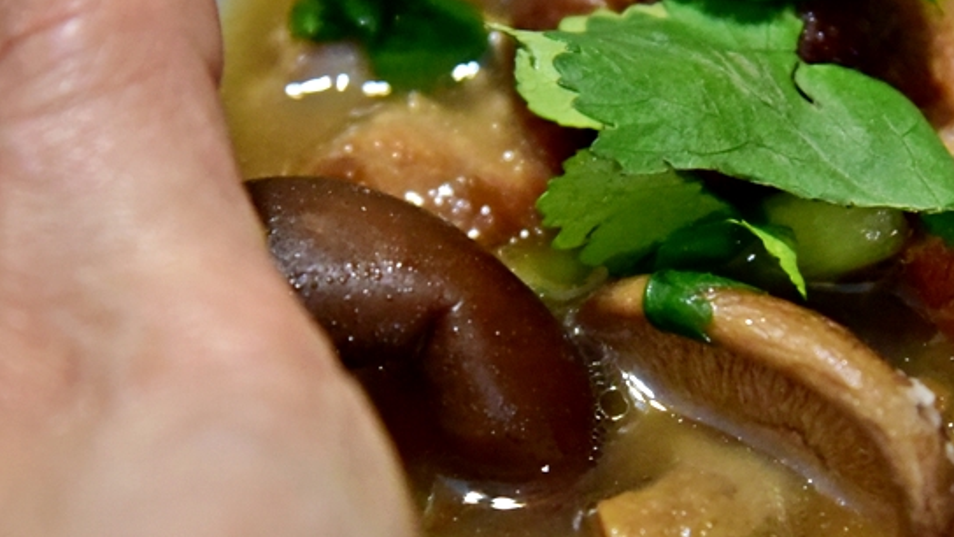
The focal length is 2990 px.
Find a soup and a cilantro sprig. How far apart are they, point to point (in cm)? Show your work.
Soup: at (907, 295), depth: about 24.1 cm
Cilantro sprig: at (716, 121), depth: about 23.1 cm
Gap in the image plane: about 2.1 cm
Depth gap = 24.1 - 23.1 = 1.0 cm
Total distance = sqrt(gap in the image plane^2 + depth gap^2) = sqrt(2.1^2 + 1.0^2) = 2.3 cm
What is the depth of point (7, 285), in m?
0.213
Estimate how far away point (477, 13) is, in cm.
25.8
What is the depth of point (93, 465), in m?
0.203
